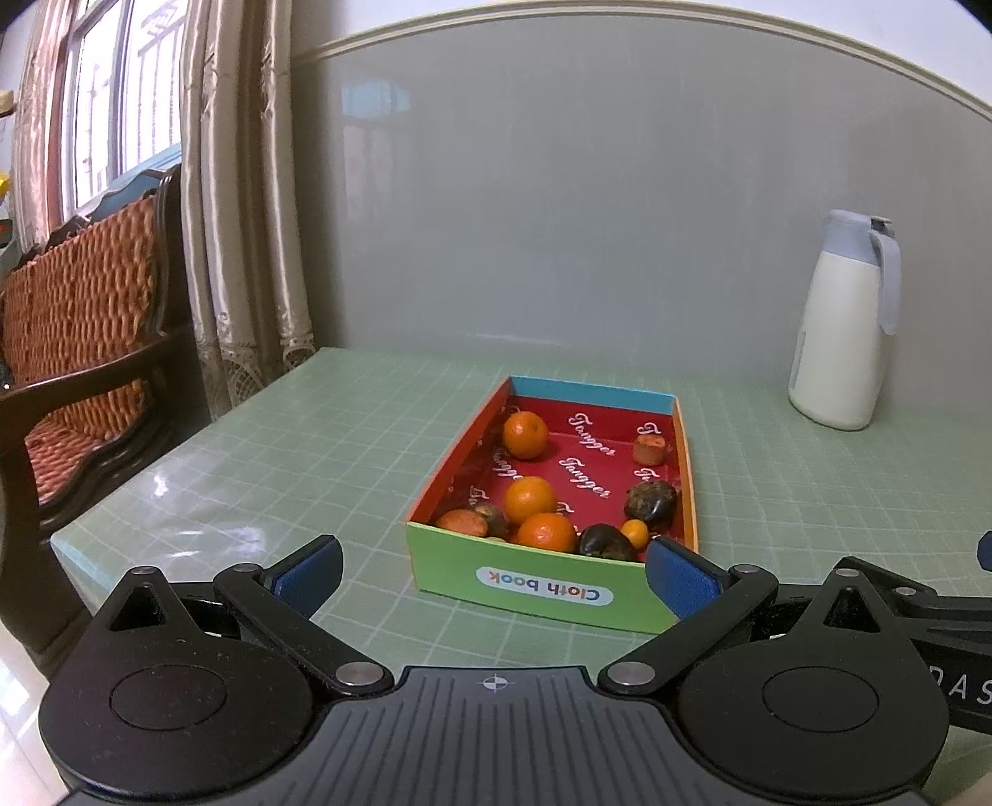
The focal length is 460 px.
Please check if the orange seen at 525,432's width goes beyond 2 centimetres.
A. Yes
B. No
A
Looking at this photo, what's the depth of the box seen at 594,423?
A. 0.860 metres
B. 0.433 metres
B
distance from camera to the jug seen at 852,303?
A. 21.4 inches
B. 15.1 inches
B
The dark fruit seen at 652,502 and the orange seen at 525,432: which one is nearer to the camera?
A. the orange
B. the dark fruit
B
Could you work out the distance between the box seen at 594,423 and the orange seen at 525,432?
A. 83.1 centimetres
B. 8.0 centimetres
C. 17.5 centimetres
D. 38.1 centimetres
B
